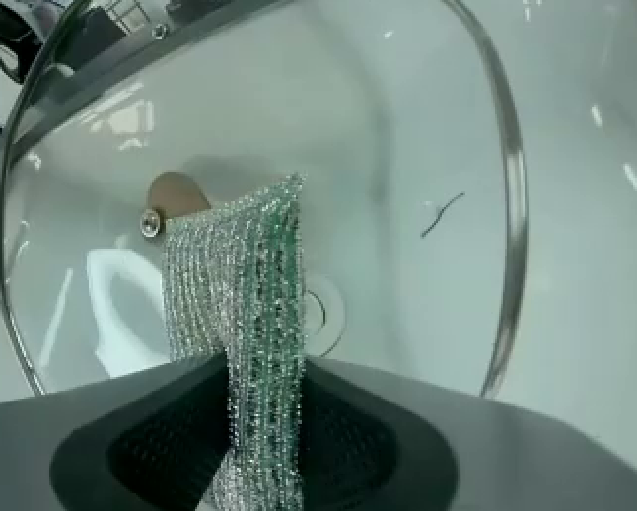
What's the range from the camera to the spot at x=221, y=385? 9.0 cm.
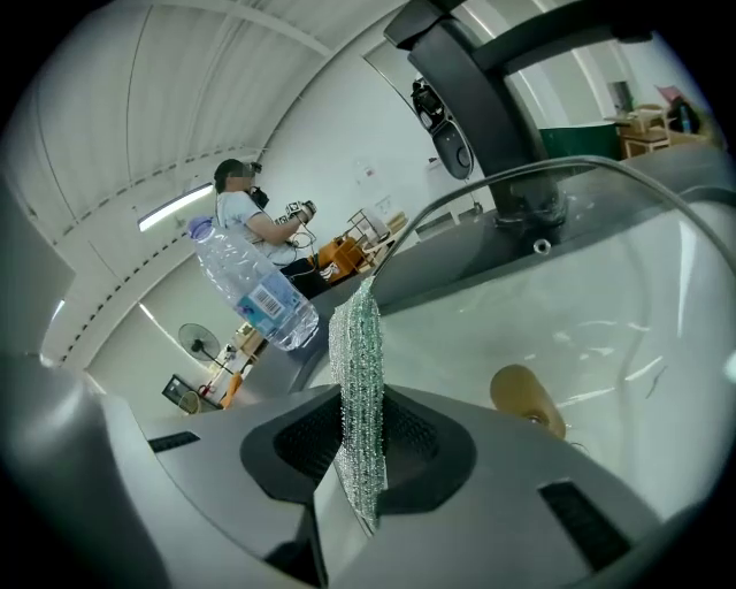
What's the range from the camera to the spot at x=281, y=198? 269.5 cm.
